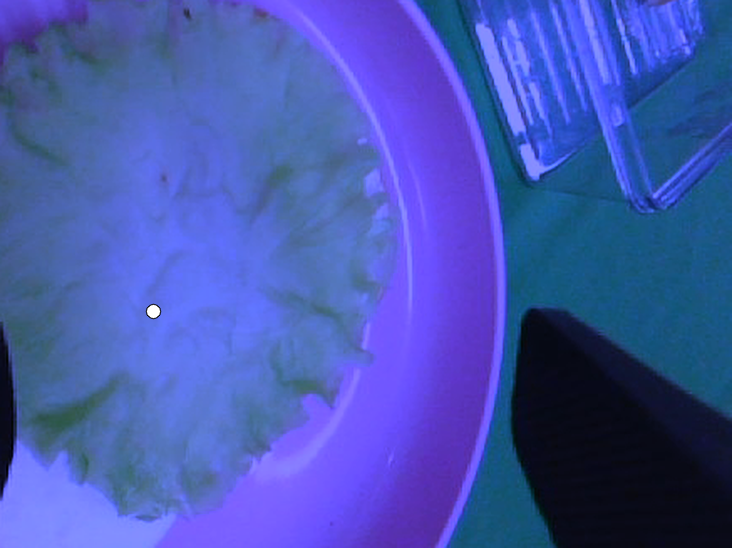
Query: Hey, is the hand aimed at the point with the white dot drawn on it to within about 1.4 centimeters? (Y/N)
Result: N
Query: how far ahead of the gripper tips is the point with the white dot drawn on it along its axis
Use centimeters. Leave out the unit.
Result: 5.8
